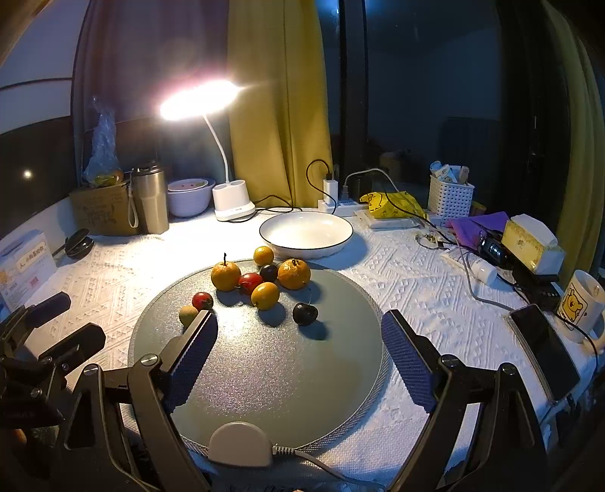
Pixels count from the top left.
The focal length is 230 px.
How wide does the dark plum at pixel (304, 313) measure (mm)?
about 29 mm
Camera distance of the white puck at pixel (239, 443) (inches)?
about 5.0 in
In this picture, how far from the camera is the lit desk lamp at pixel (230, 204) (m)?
about 0.578 m
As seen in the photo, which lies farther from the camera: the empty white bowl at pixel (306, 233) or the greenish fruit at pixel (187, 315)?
the empty white bowl
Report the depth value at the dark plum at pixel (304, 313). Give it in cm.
about 25.1 cm
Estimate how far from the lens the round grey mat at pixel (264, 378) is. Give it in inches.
about 7.7 in
